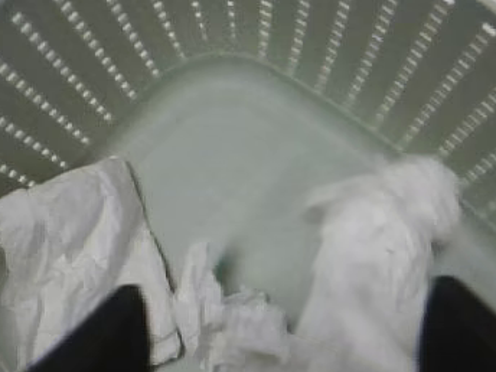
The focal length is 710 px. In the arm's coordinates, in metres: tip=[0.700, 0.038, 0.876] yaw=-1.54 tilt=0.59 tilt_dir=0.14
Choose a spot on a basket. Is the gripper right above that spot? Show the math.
Basket: pixel (222, 31)
Spot straight below the gripper: (301, 327)
Offset right in the picture ≈ -0.022 m
Offset up in the picture ≈ 0.085 m
Picture right, in the arm's axes = (cos(yaw), sin(yaw)) = (cos(-1.54), sin(-1.54)) = (0.031, -1.000)
Picture up, in the arm's axes = (-sin(yaw), cos(yaw)) = (1.000, 0.031)
Move = offset right × picture right + offset up × picture up = -0.022 × (0.031, -1.000) + 0.085 × (1.000, 0.031) = (0.084, 0.025) m
Goal = tip + move = (0.700, 0.038) + (0.084, 0.025) = (0.784, 0.063) m
Distance to move = √(0.084² + 0.025²) = 0.088 m
Lined up (within 0.02 m)? 0.088 ≥ 0.02, so no
